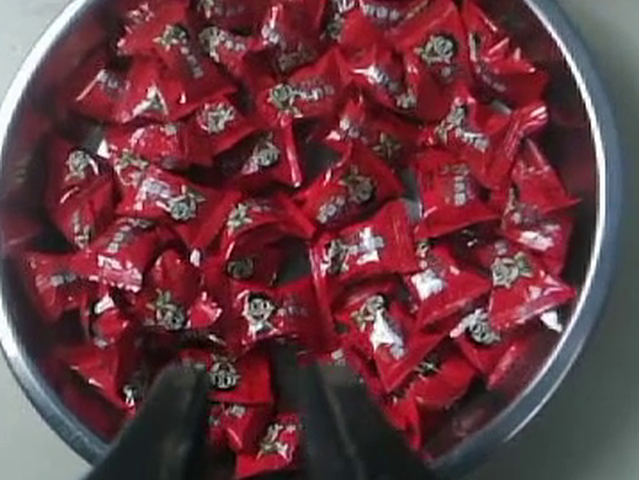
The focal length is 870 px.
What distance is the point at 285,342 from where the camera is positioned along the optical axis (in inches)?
12.97

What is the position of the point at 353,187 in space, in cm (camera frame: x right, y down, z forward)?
(1.3, -2.0, 33.2)

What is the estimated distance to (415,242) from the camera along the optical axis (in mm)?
324

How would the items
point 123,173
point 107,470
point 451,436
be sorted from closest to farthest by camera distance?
1. point 107,470
2. point 451,436
3. point 123,173

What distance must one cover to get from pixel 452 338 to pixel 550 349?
37 mm

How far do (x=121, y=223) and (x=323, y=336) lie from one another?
0.285 feet

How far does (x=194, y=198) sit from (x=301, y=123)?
2.05 inches

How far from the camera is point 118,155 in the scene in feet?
1.16

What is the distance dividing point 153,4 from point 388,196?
0.412ft

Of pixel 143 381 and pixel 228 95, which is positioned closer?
pixel 143 381

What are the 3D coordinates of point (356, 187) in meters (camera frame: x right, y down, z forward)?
(0.014, -0.020, 0.332)

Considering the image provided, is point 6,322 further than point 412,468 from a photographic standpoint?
Yes

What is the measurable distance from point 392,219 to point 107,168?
0.12 m

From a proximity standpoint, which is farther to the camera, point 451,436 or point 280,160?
point 280,160

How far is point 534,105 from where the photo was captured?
12.71 inches

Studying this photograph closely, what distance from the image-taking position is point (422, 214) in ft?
1.06

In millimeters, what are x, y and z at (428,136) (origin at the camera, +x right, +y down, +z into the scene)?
(42, -40, 340)

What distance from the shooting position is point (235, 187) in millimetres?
339

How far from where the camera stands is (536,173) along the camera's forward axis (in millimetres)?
313

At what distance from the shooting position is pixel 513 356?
30.6cm

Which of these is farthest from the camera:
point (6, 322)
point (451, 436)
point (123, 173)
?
point (123, 173)

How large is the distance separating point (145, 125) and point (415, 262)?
0.12 m

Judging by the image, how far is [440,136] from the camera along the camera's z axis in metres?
0.33
